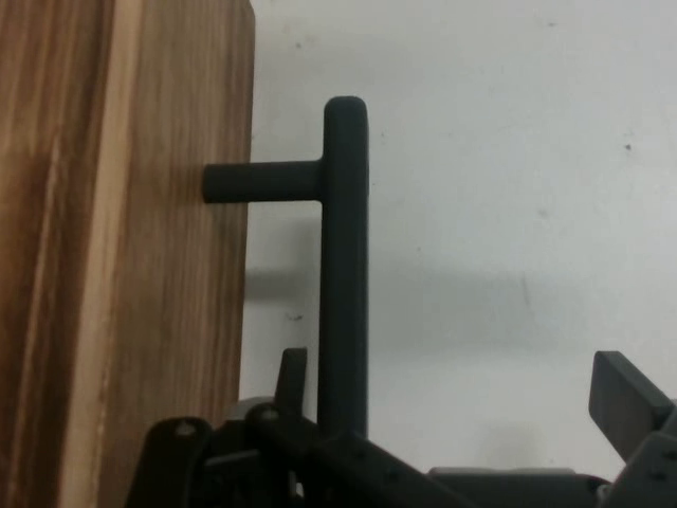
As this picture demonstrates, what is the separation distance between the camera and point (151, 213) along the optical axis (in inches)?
6.79

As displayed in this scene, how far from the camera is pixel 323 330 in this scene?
189mm

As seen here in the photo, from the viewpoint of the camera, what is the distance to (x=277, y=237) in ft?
0.912

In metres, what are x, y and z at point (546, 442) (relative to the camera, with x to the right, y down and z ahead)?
(0.078, 0.071, 0.242)

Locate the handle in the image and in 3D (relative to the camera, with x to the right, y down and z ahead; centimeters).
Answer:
(344, 265), at (0.2, 0.4, 19.2)

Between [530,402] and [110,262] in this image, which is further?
[530,402]

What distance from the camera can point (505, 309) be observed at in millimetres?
255

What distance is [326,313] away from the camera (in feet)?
0.622

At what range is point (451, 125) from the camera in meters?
0.278

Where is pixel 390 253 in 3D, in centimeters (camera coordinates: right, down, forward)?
(2.2, 0.0, 26.8)

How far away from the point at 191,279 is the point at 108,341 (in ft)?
0.194

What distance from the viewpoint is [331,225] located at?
0.643 feet

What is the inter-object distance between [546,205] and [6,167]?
7.81 inches

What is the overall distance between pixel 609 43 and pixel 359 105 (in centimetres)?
13.5

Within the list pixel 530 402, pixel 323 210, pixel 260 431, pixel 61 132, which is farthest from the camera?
pixel 530 402

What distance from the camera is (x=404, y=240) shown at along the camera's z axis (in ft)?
0.881

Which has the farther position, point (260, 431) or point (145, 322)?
point (145, 322)

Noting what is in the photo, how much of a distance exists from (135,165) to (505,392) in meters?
0.162
